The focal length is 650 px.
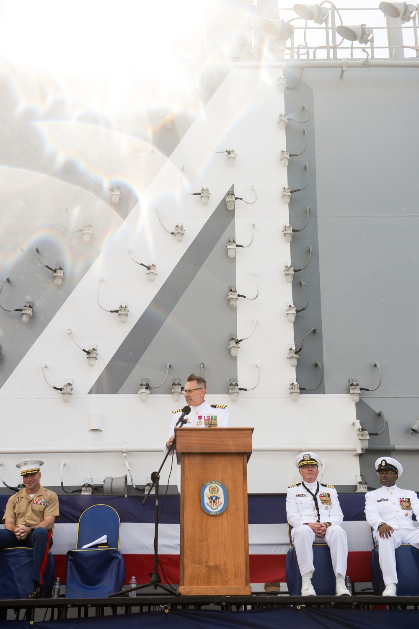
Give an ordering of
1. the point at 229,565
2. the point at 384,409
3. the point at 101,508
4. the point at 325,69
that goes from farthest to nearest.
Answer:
the point at 325,69 > the point at 384,409 > the point at 101,508 > the point at 229,565

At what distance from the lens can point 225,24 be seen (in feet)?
23.1

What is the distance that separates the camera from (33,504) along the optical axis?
4.43m

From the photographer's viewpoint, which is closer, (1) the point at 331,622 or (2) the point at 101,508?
(1) the point at 331,622

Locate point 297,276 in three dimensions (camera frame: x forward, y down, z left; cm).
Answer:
(594, -35, -81)

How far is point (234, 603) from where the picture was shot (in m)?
3.32

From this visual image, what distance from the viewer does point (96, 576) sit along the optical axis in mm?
4227

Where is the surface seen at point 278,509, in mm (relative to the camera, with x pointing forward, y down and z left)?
(4715, 1419, -503)

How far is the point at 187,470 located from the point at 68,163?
3.83 metres

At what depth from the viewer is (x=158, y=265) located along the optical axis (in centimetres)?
593

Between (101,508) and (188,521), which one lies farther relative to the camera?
(101,508)

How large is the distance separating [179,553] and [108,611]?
0.84 meters

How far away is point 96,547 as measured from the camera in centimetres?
442

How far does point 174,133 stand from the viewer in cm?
635

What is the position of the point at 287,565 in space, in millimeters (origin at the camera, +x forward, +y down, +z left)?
(4105, 1592, -494)

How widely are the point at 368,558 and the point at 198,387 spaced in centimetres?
173

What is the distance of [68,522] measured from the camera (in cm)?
464

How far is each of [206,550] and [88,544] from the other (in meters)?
1.52

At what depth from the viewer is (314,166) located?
6332mm

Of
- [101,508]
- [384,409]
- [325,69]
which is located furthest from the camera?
[325,69]

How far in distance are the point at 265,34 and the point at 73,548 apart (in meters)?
5.43

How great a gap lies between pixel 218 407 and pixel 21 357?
82.2 inches
